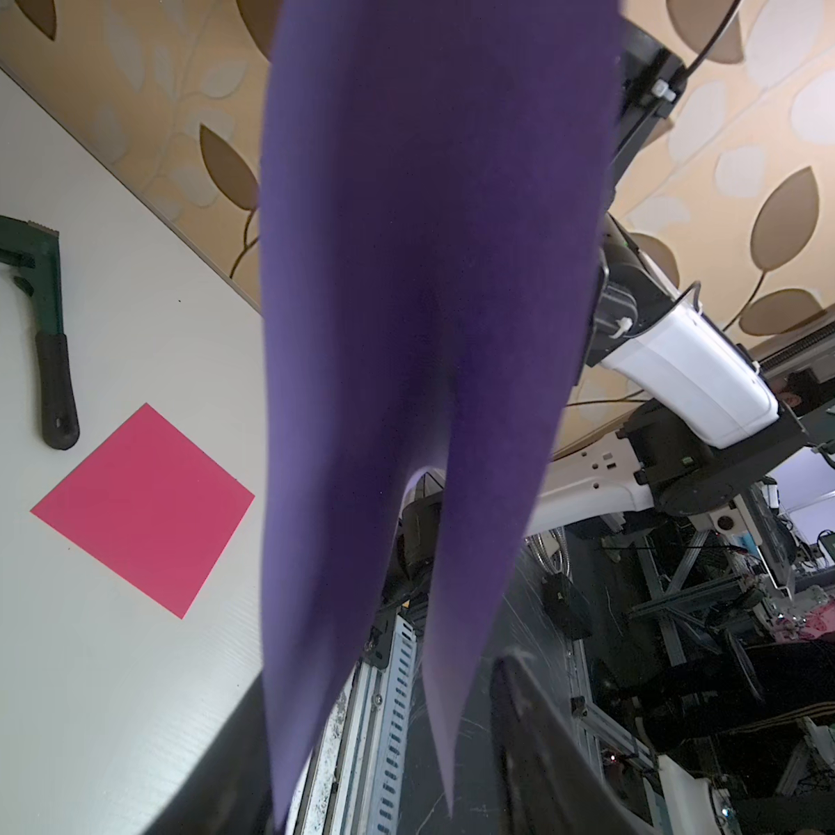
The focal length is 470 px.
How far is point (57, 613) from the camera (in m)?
0.344
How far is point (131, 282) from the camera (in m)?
0.535
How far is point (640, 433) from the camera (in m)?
0.436
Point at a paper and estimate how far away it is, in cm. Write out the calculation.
Position in the image: (149, 506)
Endpoints: (87, 457), (220, 553)
Apparent size = √((220 - 87)² + (553 - 457)²) = 164 px
Physical size ≈ 14.4 cm
Depth = focal length × physical size / apparent size = 470 × 14.4 / 164 = 41.3 cm
